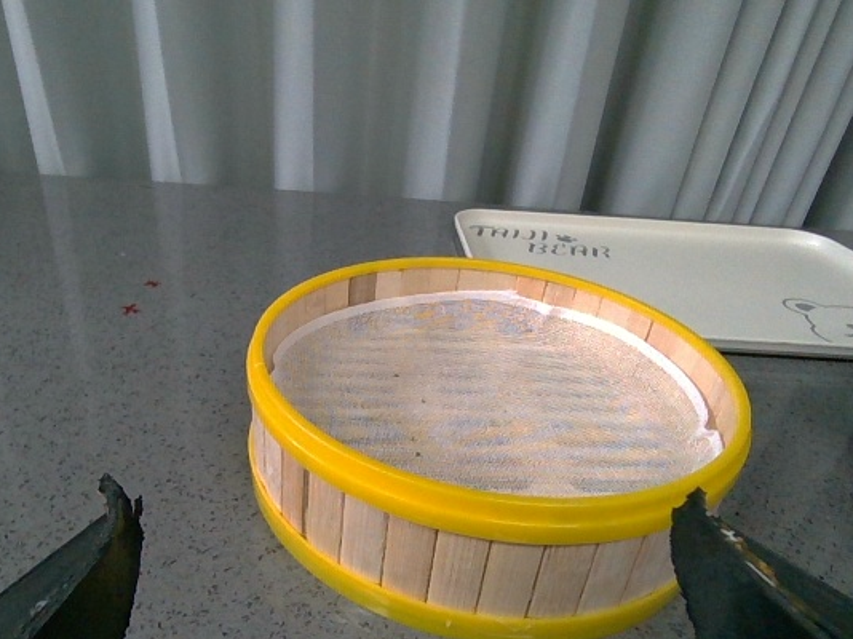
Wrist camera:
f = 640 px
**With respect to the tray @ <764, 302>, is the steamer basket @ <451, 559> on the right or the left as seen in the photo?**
Left

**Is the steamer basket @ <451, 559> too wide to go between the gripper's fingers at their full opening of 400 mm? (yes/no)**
No

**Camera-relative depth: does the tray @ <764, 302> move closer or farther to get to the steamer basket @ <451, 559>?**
Closer

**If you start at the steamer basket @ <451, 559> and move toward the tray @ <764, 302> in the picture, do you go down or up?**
Up

